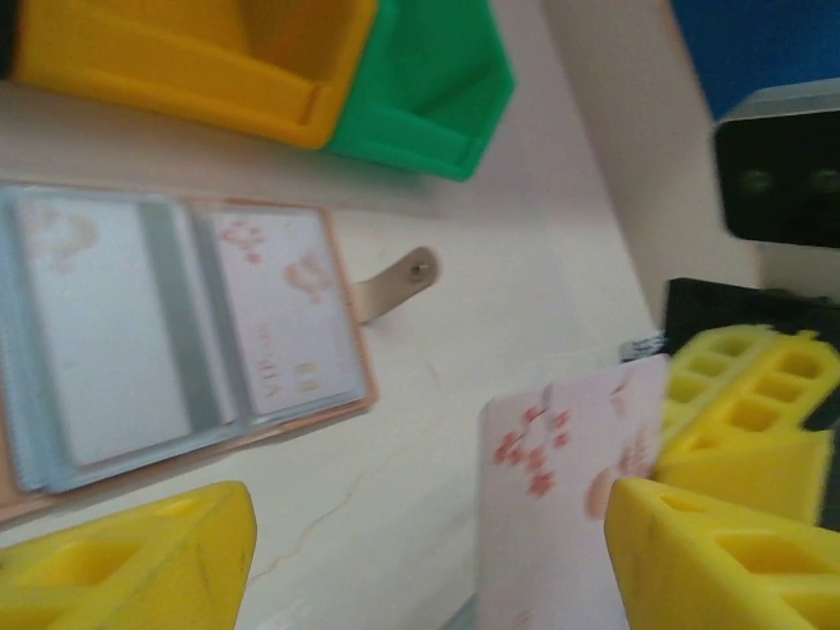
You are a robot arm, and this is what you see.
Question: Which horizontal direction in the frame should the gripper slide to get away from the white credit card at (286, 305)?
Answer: right

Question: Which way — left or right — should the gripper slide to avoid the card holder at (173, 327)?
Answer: right

